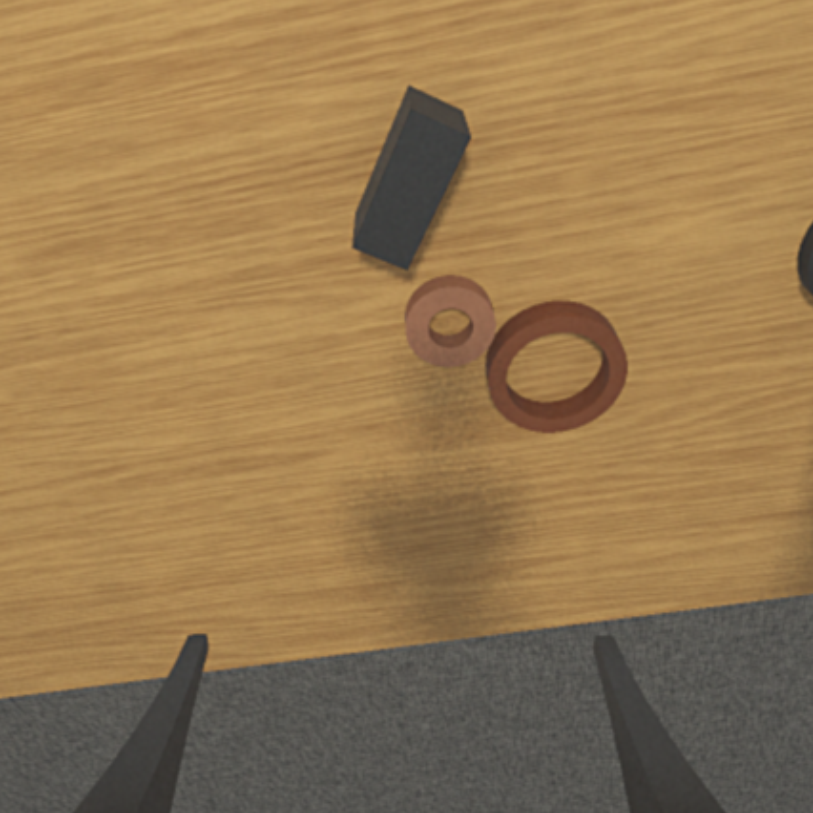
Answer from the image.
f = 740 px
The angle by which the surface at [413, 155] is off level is 0 deg.
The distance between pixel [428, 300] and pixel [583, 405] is 5.9 inches.
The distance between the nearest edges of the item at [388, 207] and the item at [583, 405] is 3.9 inches.
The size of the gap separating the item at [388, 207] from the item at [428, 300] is 1.5 inches.
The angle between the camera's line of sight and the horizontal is 55 deg.
